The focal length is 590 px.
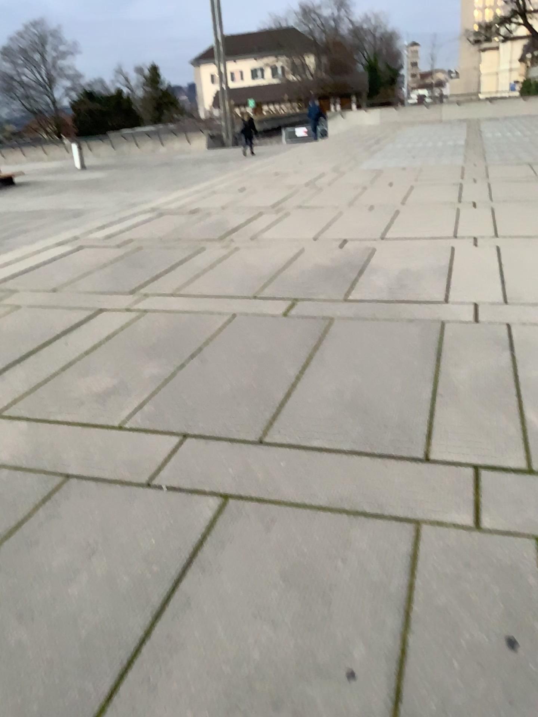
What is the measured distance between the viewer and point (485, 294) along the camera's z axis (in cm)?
452

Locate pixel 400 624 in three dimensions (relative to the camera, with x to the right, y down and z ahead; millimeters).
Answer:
(393, 811, 1756)

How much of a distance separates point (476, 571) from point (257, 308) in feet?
9.78

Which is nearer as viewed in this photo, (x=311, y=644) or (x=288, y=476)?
(x=311, y=644)

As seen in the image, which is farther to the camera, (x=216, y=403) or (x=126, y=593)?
(x=216, y=403)

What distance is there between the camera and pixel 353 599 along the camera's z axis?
1.86 metres

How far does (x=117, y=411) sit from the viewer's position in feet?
10.4

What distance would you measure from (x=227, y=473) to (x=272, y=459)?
21cm

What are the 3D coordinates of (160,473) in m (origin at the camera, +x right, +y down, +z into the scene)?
(-0.47, 0.54, 2.61)

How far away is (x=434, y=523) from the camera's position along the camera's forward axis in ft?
7.11

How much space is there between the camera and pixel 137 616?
6.13 ft

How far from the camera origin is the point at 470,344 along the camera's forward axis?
3658mm

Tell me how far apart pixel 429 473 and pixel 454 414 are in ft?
1.70

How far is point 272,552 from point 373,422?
0.98 meters

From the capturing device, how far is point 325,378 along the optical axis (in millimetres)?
3381

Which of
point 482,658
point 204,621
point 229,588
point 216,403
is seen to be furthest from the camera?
point 216,403

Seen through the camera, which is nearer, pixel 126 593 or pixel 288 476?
pixel 126 593

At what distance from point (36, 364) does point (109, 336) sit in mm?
565

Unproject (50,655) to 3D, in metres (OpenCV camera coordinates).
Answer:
(-0.64, 0.90, 1.75)

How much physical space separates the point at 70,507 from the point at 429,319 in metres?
2.71

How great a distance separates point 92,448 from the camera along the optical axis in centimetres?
285

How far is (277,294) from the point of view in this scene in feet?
16.0

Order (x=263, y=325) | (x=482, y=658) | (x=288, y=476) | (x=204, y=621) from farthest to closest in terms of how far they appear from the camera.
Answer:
(x=263, y=325), (x=288, y=476), (x=204, y=621), (x=482, y=658)
